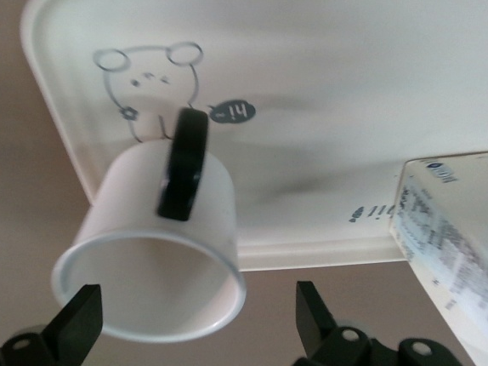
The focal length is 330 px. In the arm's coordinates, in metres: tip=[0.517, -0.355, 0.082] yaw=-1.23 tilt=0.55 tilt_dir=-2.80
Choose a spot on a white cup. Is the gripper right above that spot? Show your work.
White cup: pixel (167, 274)
Spot straight below the gripper: (206, 181)
Error right in the picture ≈ -0.026 m
Error up in the picture ≈ -0.038 m
Picture right, in the arm's axes = (cos(yaw), sin(yaw)) = (cos(-1.23), sin(-1.23)) = (0.334, -0.942)
Picture up, in the arm's axes = (-sin(yaw), cos(yaw)) = (0.942, 0.334)
Move = error right · picture right + error up · picture up = -0.026 · (0.334, -0.942) + (-0.038) · (0.942, 0.334) = (-0.044, 0.012) m
Target = tip + move = (0.517, -0.355) + (-0.044, 0.012) = (0.473, -0.343) m
Length of the move = √((-0.044)² + 0.012²) = 0.046 m
Lined up (within 0.02 m)? 0.046 ≥ 0.02, so no
